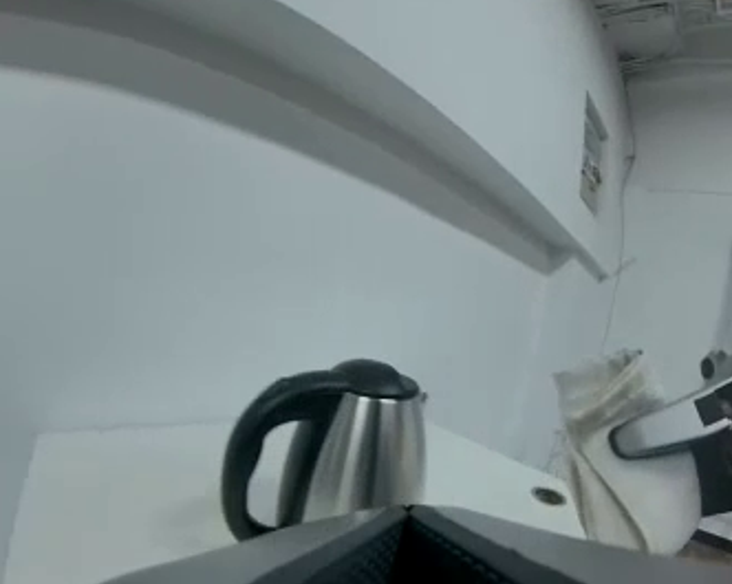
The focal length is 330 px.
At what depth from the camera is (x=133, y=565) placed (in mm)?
225

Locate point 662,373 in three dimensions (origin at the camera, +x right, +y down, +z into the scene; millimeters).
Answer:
(1624, 392, 1365)

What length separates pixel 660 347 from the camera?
1.407m

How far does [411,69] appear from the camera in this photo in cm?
59.0

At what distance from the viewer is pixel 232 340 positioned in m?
0.607

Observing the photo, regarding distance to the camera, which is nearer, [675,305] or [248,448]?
[248,448]

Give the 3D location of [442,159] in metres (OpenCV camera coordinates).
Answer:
(0.197, -0.363, 0.875)

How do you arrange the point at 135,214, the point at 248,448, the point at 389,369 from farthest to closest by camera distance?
the point at 135,214, the point at 389,369, the point at 248,448

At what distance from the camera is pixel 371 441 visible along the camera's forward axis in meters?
0.255

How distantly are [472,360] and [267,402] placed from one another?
0.984m

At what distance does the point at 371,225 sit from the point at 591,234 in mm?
1189

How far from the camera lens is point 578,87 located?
1.144 m

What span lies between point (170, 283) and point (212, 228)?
0.379ft

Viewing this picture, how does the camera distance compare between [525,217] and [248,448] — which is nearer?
[248,448]

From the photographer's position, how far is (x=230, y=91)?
1.804 feet

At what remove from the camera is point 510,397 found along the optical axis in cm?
135.5

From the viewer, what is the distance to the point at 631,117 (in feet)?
5.634

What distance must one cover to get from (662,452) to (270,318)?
630 millimetres

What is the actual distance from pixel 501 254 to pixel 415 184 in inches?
18.90

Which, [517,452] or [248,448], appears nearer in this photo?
[248,448]

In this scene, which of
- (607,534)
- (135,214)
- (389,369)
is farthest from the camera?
(135,214)

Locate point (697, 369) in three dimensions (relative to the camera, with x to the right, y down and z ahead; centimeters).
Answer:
(177.1, 34.3, 123.7)

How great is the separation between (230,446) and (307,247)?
48.6cm
